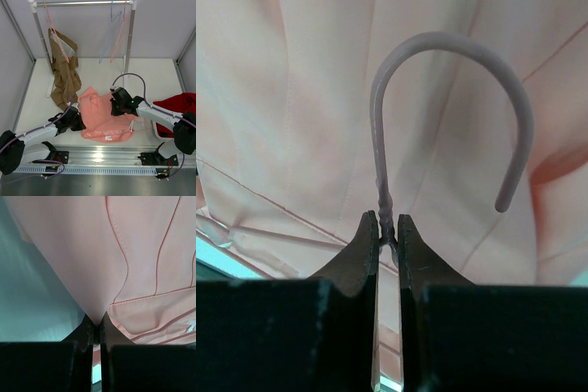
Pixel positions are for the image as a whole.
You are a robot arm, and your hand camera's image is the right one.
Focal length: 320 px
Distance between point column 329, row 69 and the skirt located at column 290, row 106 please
43mm
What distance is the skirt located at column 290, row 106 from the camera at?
219mm
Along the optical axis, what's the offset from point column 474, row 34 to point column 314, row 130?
79mm
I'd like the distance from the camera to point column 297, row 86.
209mm
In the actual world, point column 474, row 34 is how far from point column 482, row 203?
99mm
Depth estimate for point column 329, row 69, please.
193mm
